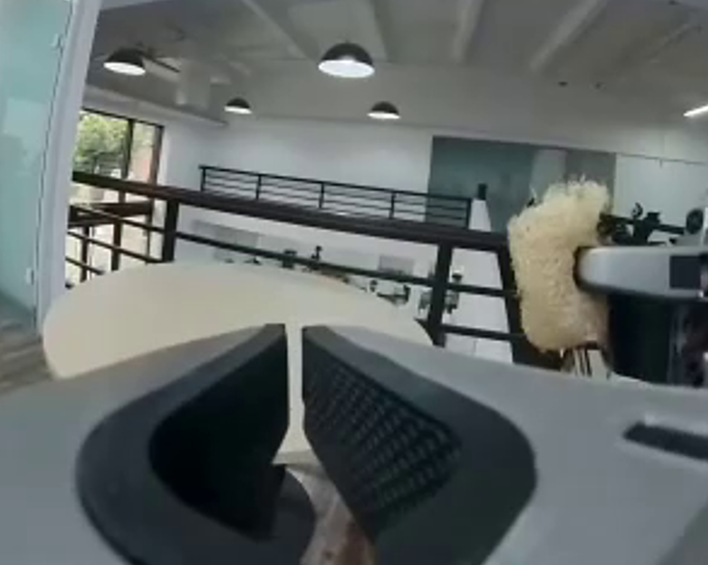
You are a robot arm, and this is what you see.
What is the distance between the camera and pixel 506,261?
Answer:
approximately 4.79 meters
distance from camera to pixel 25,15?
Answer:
approximately 1.23 meters
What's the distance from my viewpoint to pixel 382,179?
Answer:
approximately 6.89 meters
